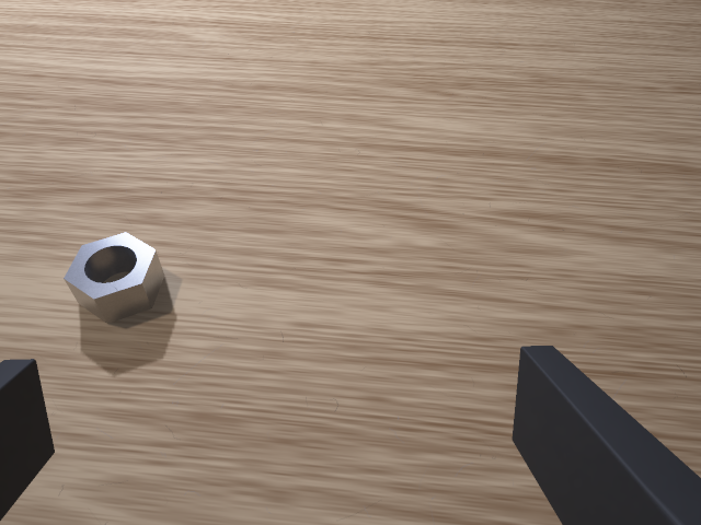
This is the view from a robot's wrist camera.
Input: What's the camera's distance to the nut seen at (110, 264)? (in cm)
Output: 21.5
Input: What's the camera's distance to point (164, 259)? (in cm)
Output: 22.7
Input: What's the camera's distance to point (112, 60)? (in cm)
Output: 35.1
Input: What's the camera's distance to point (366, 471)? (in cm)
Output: 16.9
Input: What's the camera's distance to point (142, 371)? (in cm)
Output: 18.9
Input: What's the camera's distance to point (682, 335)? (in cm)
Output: 21.3
